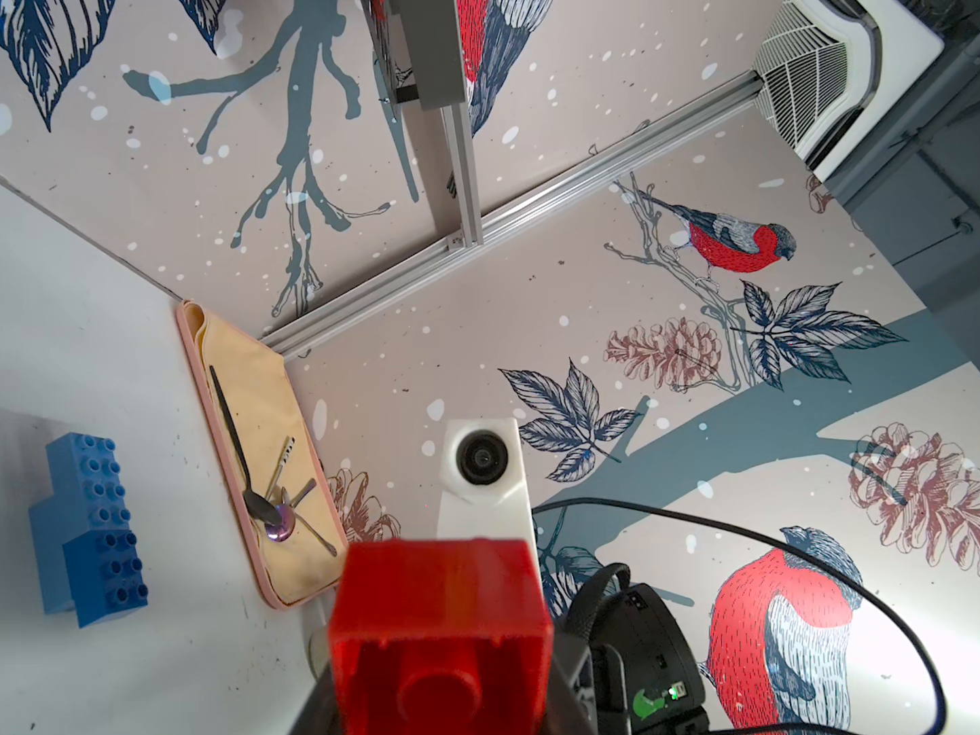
Measured at the fingertips, my distance to the blue brick at (x=101, y=558) is 27.1 cm.
